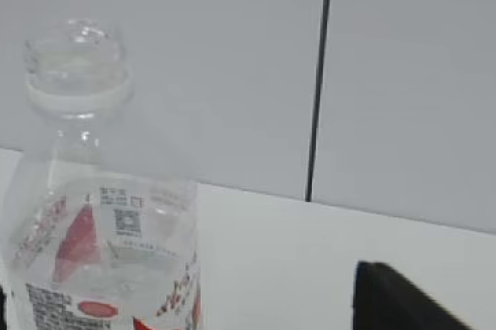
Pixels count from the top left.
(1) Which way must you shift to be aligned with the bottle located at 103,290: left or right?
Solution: left
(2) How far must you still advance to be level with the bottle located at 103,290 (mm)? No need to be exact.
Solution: 80 millimeters
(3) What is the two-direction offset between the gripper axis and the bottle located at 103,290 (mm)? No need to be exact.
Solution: left 21 millimeters, down 51 millimeters
